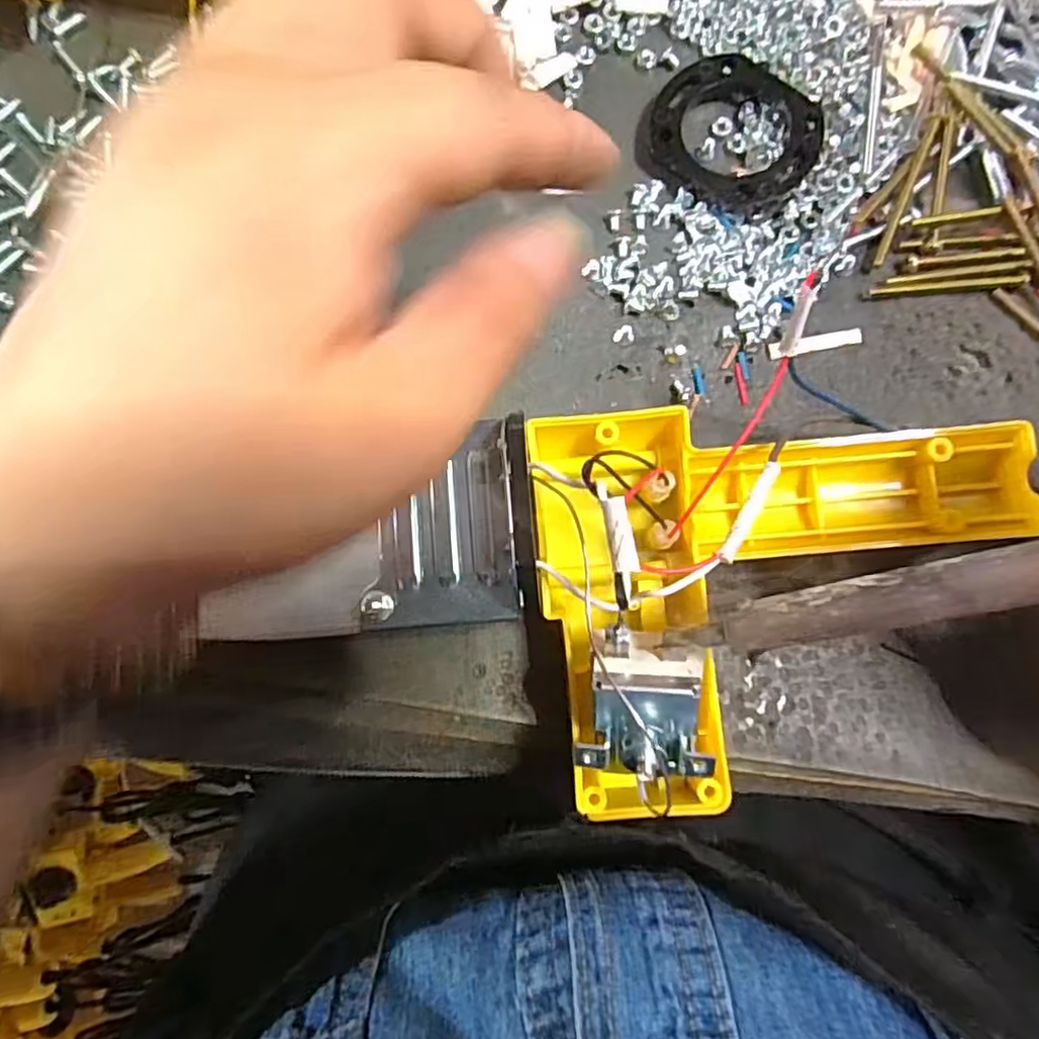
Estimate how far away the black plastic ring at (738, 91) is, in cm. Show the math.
Edge pixels: (661, 88), (799, 185)
Actual span ≈ 5.8 cm
Span in pixels = sqrt((799 - 661)^2 + (185 - 88)^2) = 169 px
Focal length ≈ 660 px
Depth = focal length * actual span / span in pixels = 660 * 5.8 / 169 = 22.7 cm
